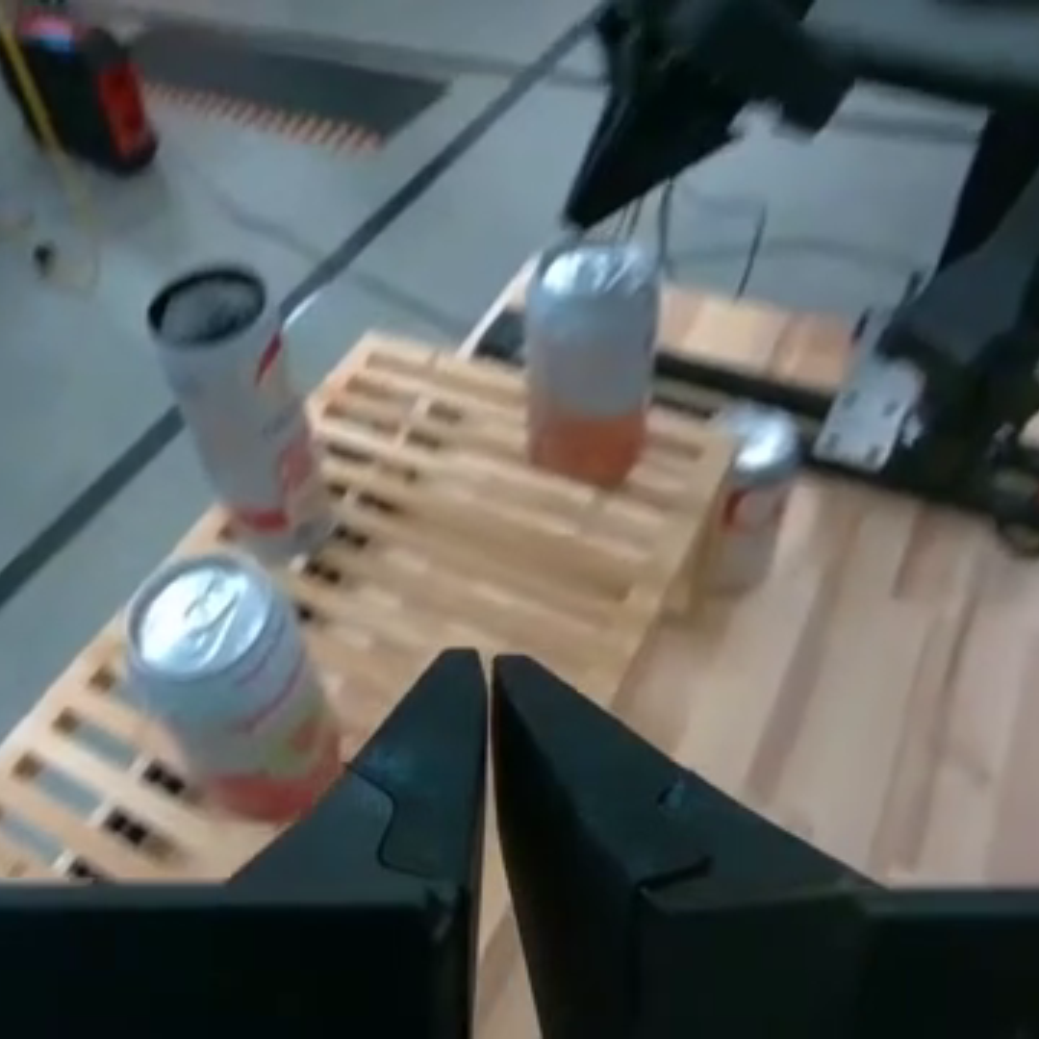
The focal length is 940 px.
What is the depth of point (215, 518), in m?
0.54
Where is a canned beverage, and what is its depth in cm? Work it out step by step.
Pixel: (215, 327)
Endpoints: (191, 431), (301, 397)
Span in pixels = √((301 - 191)² + (431 - 397)²) = 115 px
Real span ≈ 5.3 cm
Distance from the camera = focal length × real span / span in pixels = 940 × 5.3 / 115 = 43.3 cm
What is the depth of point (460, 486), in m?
0.53
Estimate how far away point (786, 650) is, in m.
0.62
